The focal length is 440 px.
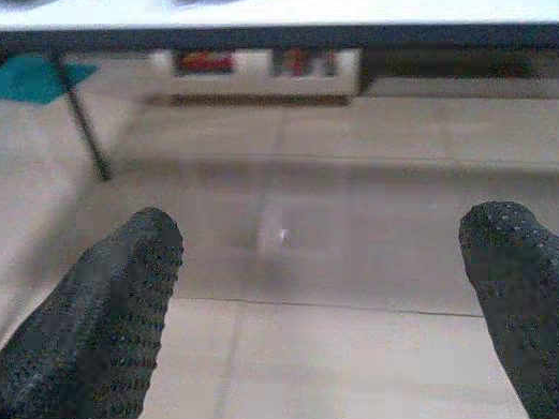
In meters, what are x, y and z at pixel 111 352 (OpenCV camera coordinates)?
(-0.026, 0.022, 0.068)

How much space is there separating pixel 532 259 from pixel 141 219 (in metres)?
0.07

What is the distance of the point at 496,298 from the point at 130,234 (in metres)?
0.07

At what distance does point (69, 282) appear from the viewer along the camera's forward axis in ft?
0.23

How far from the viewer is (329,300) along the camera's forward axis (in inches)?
38.20

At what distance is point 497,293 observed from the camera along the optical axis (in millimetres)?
86

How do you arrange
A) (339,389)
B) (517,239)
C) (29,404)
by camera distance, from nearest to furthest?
1. (29,404)
2. (517,239)
3. (339,389)

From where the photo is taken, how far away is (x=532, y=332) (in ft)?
0.24

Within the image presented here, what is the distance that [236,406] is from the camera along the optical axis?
831 mm

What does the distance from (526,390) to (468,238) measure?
0.108 ft

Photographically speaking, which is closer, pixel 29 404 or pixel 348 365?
pixel 29 404

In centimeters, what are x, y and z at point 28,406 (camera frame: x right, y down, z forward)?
(-3.1, 2.4, 5.4)

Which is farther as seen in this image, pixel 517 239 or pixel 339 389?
pixel 339 389

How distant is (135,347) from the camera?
0.08m

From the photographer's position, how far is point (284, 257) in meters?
1.07

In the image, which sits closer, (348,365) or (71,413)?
(71,413)

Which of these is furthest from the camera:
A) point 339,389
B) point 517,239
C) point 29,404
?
point 339,389

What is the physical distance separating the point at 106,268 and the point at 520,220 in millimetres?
77

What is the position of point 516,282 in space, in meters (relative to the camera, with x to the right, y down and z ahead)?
(0.043, 0.013, 0.079)

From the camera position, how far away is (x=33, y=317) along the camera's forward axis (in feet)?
0.21

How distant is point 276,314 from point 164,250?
2.932 ft

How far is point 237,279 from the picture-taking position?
3.392 ft

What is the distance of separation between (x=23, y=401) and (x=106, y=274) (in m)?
0.02
